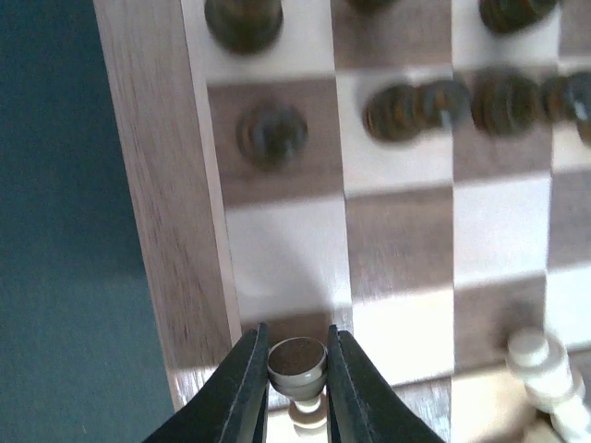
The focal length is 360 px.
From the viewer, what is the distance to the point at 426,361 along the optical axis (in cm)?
10.7

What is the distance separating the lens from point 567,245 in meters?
0.107

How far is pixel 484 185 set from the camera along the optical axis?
0.099 metres

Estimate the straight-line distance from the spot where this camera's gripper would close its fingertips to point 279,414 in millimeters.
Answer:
24

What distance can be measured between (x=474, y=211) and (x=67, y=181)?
0.383ft

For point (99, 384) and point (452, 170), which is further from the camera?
point (99, 384)

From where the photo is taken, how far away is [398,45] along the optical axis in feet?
0.286

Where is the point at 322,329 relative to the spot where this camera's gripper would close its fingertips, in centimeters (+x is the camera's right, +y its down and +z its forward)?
(0.6, -0.4, 0.4)

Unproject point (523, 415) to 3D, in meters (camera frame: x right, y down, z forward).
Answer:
(0.075, 0.064, 0.118)

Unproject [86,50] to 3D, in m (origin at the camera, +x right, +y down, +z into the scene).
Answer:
(-0.058, -0.048, 0.098)

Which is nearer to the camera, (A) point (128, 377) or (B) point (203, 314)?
(B) point (203, 314)

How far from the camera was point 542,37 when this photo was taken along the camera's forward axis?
92mm

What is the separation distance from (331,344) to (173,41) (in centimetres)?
7.6

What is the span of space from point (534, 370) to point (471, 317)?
0.021 m

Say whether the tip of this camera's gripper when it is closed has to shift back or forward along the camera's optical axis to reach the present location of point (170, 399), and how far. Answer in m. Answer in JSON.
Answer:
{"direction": "forward", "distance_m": 0.030}

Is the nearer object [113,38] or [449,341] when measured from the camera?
[113,38]

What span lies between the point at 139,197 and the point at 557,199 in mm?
114

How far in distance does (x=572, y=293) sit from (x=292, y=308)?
88 mm

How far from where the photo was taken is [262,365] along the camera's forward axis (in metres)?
0.078

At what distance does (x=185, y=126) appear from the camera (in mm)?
84

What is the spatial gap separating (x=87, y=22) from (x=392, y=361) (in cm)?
12.8

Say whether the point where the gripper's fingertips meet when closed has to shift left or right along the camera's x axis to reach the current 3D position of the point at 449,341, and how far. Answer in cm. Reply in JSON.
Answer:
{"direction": "right", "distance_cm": 4.5}

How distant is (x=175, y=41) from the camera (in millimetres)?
79

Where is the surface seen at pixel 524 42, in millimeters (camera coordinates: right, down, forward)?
(58, -47, 92)

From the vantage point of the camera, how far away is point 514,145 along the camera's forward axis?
9.8 cm
